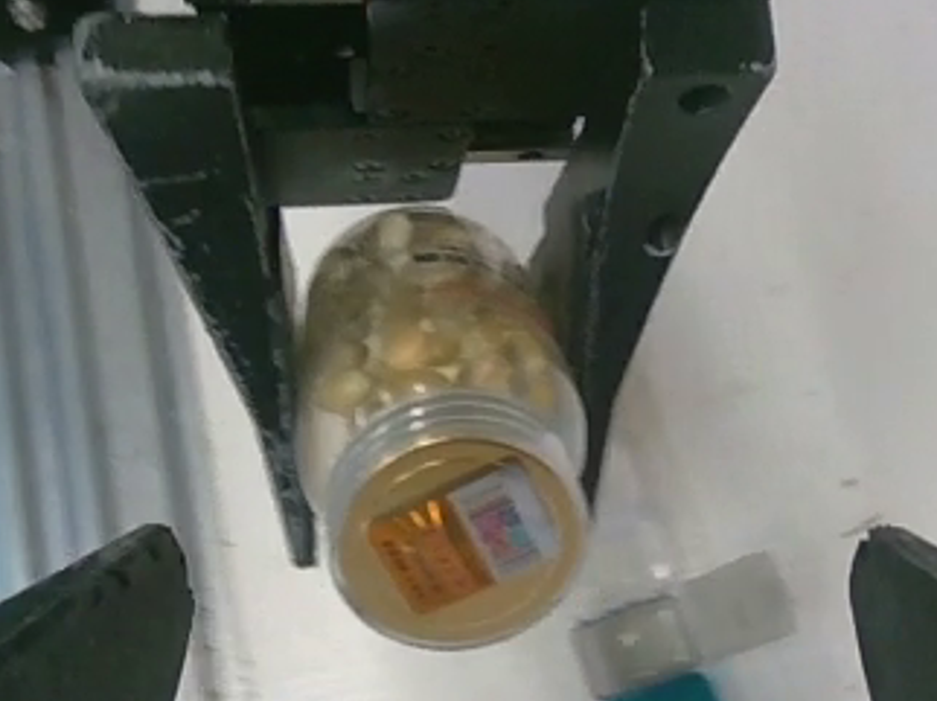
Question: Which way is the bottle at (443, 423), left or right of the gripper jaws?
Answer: Left, as far as I can tell.

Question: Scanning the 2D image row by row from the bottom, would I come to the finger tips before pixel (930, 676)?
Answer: No.

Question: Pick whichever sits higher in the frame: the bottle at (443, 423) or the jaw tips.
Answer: In the frame, the bottle at (443, 423) appears higher than the jaw tips.

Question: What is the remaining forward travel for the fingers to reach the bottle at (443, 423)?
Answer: 1.0 in from the fingertips.

